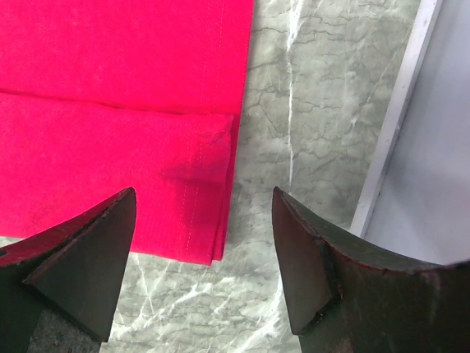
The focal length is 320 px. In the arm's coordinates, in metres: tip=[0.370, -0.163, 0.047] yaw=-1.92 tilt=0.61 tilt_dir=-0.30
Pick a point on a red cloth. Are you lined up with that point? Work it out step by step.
Red cloth: at (144, 39)
Going straight down, the gripper lands at: (205, 179)
Error right in the picture ≈ -0.030 m
Error up in the picture ≈ 0.072 m
Picture right, in the arm's axes = (cos(yaw), sin(yaw)) = (cos(-1.92), sin(-1.92)) = (-0.342, -0.940)
Picture up, in the arm's axes = (-sin(yaw), cos(yaw)) = (0.940, -0.342)
Move = error right × picture right + error up × picture up = -0.030 × (-0.342, -0.940) + 0.072 × (0.940, -0.342) = (0.078, 0.004) m
Target = tip + move = (0.370, -0.163) + (0.078, 0.004) = (0.448, -0.159) m
Distance to move = √(0.078² + 0.004²) = 0.078 m
Lined up (within 0.02 m)? 0.078 ≥ 0.02, so no
